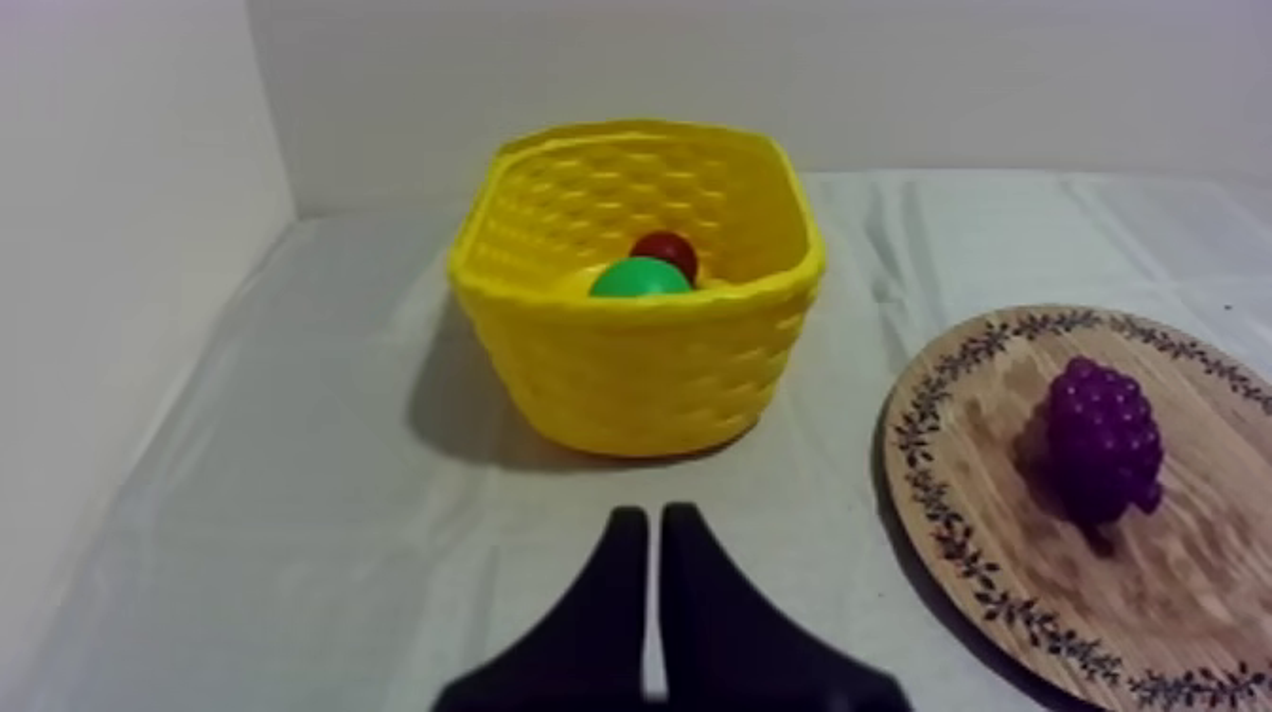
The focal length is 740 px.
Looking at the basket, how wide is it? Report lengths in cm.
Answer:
18.2 cm
